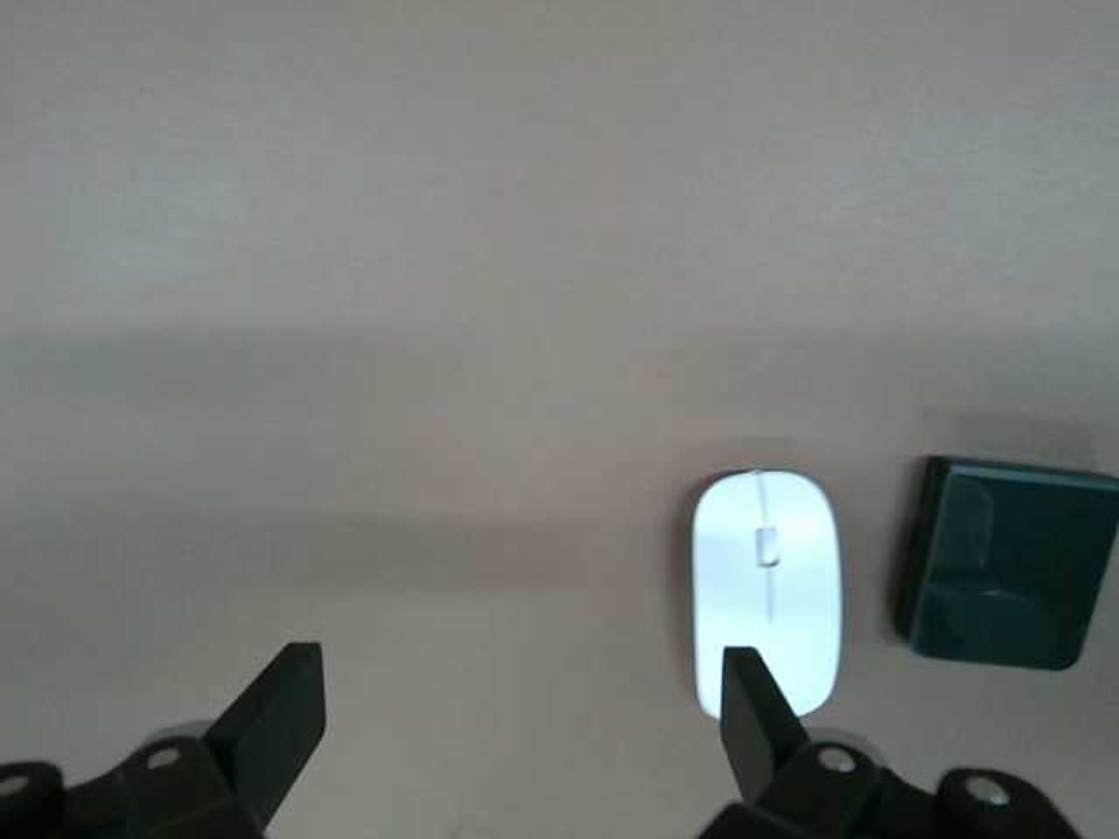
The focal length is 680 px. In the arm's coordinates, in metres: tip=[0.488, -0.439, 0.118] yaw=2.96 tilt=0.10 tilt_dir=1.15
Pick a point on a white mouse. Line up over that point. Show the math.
White mouse: pixel (766, 589)
Going straight down, the gripper lands at: (547, 522)
Gap right in the picture ≈ 0.086 m
Gap up in the picture ≈ -0.021 m
Picture right, in the arm's axes = (cos(yaw), sin(yaw)) = (cos(2.96), sin(2.96)) = (-0.984, 0.181)
Picture up, in the arm's axes = (-sin(yaw), cos(yaw)) = (-0.181, -0.984)
Move = gap right · picture right + gap up · picture up = 0.086 · (-0.984, 0.181) + (-0.021) · (-0.181, -0.984) = (-0.081, 0.036) m
Target = tip + move = (0.488, -0.439) + (-0.081, 0.036) = (0.407, -0.403) m
Distance to move = √((-0.081)² + 0.036²) = 0.089 m
Already lined up (within 0.02 m)? 0.089 ≥ 0.02, so no
